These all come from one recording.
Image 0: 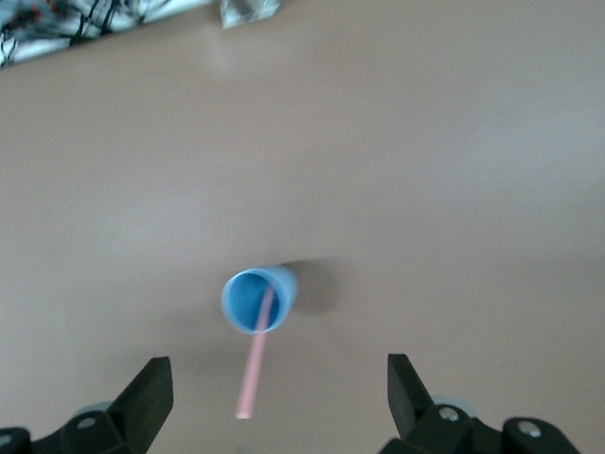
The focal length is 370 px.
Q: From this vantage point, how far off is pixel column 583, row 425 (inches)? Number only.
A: 18.7
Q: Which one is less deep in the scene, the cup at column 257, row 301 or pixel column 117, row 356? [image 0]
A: cup at column 257, row 301
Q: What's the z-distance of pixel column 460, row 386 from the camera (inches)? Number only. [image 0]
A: 19.9
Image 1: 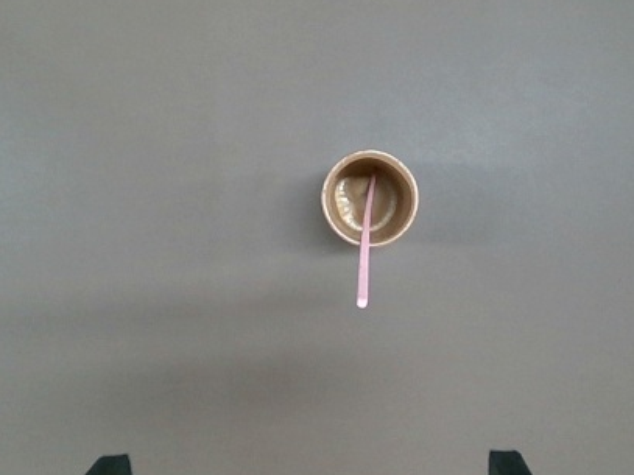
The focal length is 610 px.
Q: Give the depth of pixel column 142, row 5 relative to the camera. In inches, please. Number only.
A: 25.1
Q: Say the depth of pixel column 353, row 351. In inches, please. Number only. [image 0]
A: 21.1
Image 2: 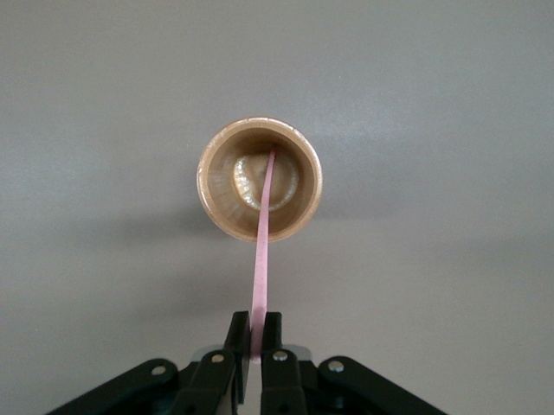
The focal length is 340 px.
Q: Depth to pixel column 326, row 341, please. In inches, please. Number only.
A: 14.3
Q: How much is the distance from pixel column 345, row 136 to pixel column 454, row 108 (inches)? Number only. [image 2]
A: 4.4
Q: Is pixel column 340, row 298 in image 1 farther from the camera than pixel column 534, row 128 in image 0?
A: yes
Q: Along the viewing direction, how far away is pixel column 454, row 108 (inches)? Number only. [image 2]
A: 13.2
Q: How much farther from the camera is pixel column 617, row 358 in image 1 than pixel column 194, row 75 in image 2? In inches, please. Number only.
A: 11.5
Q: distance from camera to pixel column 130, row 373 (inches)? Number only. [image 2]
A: 4.3
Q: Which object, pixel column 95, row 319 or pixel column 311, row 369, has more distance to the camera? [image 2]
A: pixel column 95, row 319
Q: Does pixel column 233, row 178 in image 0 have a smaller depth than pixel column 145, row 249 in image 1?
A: yes
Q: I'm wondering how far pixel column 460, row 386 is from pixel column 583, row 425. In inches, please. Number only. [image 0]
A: 6.1
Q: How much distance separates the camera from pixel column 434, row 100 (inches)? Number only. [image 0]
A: 19.3
